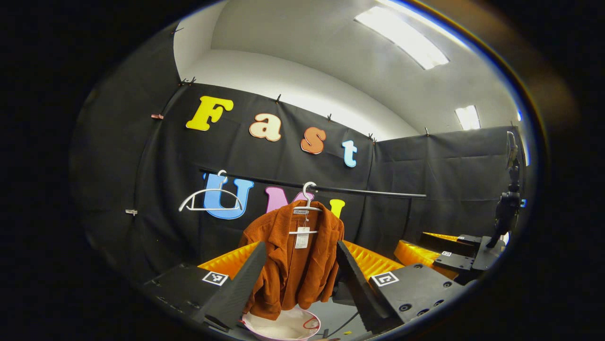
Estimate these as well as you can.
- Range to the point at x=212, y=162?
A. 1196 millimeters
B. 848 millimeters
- B
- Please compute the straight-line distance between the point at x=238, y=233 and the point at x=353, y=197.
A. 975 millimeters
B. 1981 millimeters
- A
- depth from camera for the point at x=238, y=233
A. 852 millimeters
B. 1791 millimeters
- A
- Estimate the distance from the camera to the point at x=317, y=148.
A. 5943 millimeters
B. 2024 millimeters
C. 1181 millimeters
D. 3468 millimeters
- C
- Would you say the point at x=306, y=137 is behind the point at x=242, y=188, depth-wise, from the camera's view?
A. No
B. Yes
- B
